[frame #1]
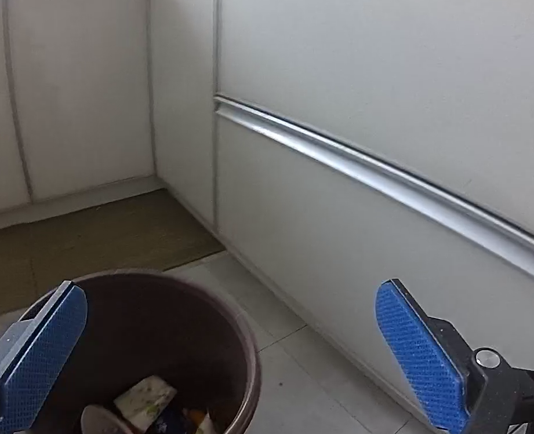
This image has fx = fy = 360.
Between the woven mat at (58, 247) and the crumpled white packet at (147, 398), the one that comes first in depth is the crumpled white packet.
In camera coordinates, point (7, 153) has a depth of 76.4 centimetres.
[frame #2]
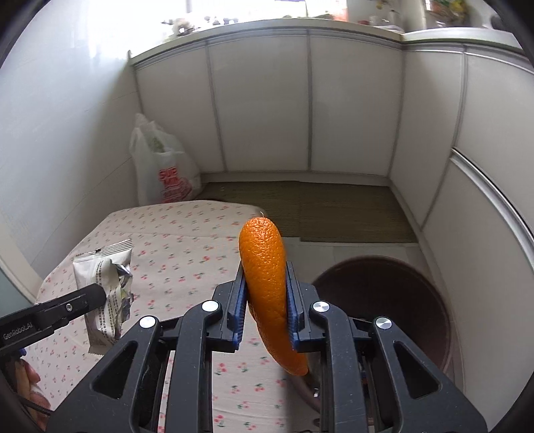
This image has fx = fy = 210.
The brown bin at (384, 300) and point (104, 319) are 41.0 centimetres apart.
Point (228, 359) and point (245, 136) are 83.5 centimetres apart.
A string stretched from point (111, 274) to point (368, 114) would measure 92.5 centimetres.
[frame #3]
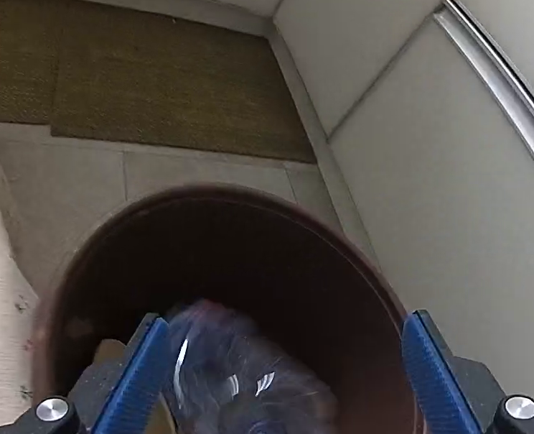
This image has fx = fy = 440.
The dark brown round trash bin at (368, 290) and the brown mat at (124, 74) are 61.8 centimetres apart.
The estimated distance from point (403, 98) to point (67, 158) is 48.7 centimetres.
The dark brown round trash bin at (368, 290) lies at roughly 31.8 centimetres from the camera.
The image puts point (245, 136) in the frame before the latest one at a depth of 85.2 centimetres.
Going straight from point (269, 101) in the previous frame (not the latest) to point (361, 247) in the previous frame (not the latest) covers 66.3 centimetres.
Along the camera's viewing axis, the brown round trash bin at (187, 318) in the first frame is 40.2 centimetres out.
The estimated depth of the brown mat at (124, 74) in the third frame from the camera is 73.7 centimetres.
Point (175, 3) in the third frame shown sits 85.1 centimetres from the camera.
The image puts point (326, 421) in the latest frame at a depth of 34.2 centimetres.
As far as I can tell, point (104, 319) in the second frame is 10.6 centimetres from the camera.
